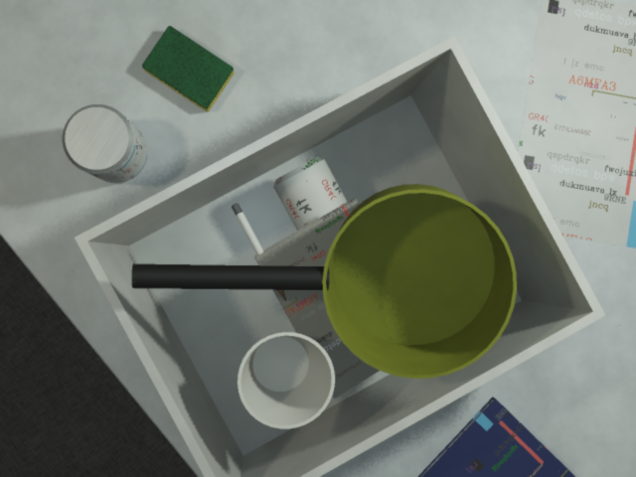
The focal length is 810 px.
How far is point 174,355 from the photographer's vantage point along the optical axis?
2.821 feet

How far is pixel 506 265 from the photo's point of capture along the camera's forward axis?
72.8 cm

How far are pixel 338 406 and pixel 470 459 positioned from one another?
172 millimetres

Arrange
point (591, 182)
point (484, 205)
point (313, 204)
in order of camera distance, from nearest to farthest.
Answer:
point (313, 204) < point (484, 205) < point (591, 182)

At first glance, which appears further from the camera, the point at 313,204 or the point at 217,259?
the point at 217,259

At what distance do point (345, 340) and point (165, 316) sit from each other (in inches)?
11.64

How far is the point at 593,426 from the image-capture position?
0.981m

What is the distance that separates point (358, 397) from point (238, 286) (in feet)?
0.957

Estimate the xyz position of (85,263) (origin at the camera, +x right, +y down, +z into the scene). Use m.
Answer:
(-0.274, 0.030, 0.951)

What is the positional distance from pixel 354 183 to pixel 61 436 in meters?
0.901

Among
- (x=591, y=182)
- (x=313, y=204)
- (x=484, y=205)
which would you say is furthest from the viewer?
(x=591, y=182)

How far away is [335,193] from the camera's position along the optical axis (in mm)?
866

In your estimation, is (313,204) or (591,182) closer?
(313,204)

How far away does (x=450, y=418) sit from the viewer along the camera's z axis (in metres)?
0.971

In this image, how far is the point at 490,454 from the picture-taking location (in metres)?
0.958

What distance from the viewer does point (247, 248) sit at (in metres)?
0.959

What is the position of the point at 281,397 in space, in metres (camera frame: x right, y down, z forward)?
(-0.036, 0.156, 0.794)

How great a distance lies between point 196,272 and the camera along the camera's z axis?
701mm

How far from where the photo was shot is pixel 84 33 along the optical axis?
0.958 metres

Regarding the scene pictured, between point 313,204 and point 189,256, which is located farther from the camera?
point 189,256

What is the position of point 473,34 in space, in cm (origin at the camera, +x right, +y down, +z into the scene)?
(19.0, -25.0, 98.6)

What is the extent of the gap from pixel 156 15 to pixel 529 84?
1.507 feet

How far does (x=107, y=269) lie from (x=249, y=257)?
234mm
